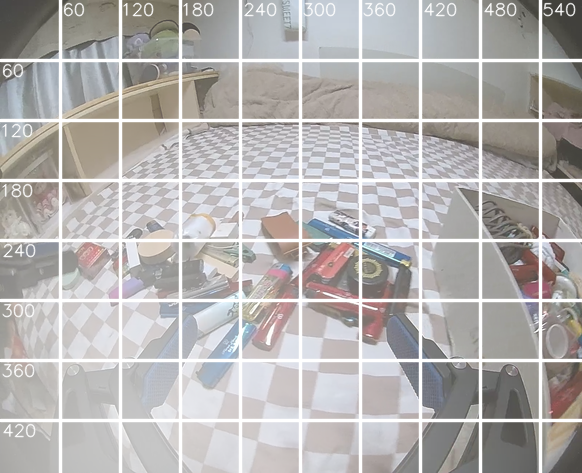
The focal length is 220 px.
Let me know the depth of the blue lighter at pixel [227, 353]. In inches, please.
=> ~7.6 inches
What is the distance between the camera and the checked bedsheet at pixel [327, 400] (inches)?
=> ~6.3 inches
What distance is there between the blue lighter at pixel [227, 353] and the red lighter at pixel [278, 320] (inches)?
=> ~2.4 inches
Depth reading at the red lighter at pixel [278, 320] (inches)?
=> ~8.8 inches
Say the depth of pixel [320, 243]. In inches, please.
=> ~12.1 inches
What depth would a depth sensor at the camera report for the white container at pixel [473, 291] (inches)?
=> ~6.2 inches
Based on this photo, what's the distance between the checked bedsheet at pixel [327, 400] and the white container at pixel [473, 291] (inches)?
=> ~6.5 inches
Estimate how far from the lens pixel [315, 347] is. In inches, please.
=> ~8.1 inches
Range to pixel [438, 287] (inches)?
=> ~9.5 inches
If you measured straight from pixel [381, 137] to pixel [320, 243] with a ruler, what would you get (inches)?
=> ~25.6 inches
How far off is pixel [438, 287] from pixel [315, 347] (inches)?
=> ~6.9 inches
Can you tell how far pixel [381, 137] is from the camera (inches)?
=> ~28.3 inches
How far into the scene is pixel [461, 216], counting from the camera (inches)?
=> ~7.6 inches
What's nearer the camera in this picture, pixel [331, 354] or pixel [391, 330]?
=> Pixel [391, 330]
